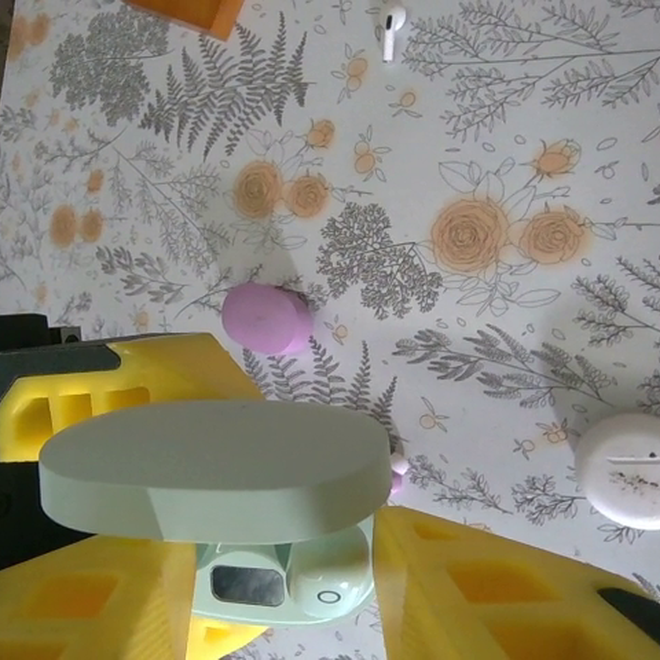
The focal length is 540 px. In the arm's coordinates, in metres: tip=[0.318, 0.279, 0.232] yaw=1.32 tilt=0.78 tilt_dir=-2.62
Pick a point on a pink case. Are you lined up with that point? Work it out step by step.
Pink case: at (267, 316)
Spot straight below the gripper: (324, 516)
Gap right in the image ~ -0.134 m
Gap up in the image ~ 0.065 m
Image right, in the arm's axes = (cos(yaw), sin(yaw)) = (cos(1.32), sin(1.32)) = (0.248, 0.969)
Image up, in the arm's axes = (-sin(yaw), cos(yaw)) = (-0.969, 0.248)
Move = gap right * image right + gap up * image up = -0.134 * (0.248, 0.969) + 0.065 * (-0.969, 0.248) = (-0.096, -0.114) m
Target = tip + move = (0.318, 0.279) + (-0.096, -0.114) = (0.222, 0.165) m
Length of the move = sqrt((-0.096)**2 + (-0.114)**2) = 0.149 m
Lined up (within 0.02 m)? 0.149 >= 0.02, so no
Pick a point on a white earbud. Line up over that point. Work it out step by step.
White earbud: at (389, 24)
Spot straight below the gripper: (324, 516)
Gap right in the image ~ -0.053 m (measured in the arm's xy plane; from this camera angle, the point appears right of the landing spot)
Gap up in the image ~ 0.227 m
Image right, in the arm's axes = (cos(yaw), sin(yaw)) = (cos(1.32), sin(1.32)) = (0.248, 0.969)
Image up, in the arm's axes = (-sin(yaw), cos(yaw)) = (-0.969, 0.248)
Move = gap right * image right + gap up * image up = -0.053 * (0.248, 0.969) + 0.227 * (-0.969, 0.248) = (-0.233, 0.005) m
Target = tip + move = (0.318, 0.279) + (-0.233, 0.005) = (0.085, 0.284) m
Length of the move = sqrt((-0.233)**2 + 0.005**2) = 0.233 m
Lined up already (within 0.02 m)? 0.233 >= 0.02, so no
